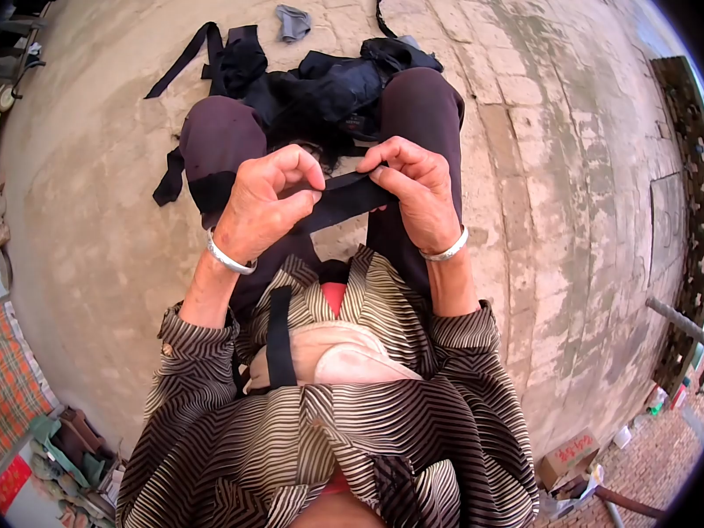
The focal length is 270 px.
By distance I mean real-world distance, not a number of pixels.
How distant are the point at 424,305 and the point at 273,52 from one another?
828mm

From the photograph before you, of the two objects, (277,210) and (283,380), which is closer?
(277,210)

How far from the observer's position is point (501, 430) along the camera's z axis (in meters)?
0.185

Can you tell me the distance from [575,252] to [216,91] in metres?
1.417

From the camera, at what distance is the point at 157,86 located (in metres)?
0.631

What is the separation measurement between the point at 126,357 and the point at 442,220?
1.456 metres

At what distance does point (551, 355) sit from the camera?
0.951m

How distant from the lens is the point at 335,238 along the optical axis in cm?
79.1

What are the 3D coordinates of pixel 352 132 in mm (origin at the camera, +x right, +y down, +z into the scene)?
(5, -337, 637)

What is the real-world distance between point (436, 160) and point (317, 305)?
21.4 cm

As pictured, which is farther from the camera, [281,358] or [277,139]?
[277,139]

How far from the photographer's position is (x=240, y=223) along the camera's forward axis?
0.207 meters

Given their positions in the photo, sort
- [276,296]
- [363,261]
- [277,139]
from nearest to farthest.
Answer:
[276,296] < [363,261] < [277,139]

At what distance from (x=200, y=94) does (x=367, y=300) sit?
83.8 centimetres

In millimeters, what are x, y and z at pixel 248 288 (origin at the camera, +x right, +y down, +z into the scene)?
(-150, 36, 371)

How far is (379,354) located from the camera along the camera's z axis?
31.0 cm

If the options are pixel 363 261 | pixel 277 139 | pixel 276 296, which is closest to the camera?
pixel 276 296

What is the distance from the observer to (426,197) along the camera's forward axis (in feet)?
0.760

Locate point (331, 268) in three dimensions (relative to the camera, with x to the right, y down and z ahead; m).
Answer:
(-0.031, 0.007, 0.415)

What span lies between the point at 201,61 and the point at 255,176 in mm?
865

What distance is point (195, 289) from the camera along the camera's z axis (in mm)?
230

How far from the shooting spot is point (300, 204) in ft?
0.732

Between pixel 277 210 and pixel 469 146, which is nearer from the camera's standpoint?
pixel 277 210
